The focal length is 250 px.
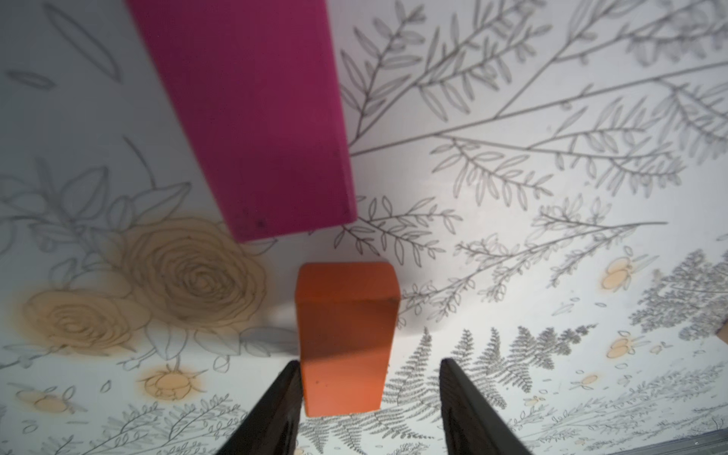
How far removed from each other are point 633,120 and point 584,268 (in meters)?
0.051

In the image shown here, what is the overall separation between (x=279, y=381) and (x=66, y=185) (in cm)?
7.3

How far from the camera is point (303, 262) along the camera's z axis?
80 millimetres

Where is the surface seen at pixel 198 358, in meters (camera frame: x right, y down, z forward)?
(-0.064, 0.047, 0.096)

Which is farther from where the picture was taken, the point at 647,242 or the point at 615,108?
the point at 647,242

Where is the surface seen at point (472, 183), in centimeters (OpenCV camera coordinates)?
(3.0, -1.1, 7.3)

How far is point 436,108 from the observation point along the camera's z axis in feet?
0.203

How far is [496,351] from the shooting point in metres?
0.119

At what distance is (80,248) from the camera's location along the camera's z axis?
6.8cm

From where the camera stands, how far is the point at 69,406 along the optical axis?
0.332ft

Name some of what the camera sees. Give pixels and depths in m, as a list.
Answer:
- magenta block (252, 118): 0.047 m
- orange block (347, 338): 0.081 m
- tabletop (551, 276): 0.097 m

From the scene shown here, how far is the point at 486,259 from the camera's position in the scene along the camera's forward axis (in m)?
0.089

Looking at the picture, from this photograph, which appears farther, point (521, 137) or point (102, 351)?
point (102, 351)

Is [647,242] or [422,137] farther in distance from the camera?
[647,242]

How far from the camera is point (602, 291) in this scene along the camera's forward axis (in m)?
0.105

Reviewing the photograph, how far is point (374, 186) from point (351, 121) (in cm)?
1.7

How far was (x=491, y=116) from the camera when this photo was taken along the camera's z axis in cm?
6.4

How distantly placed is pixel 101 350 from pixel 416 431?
0.155 meters
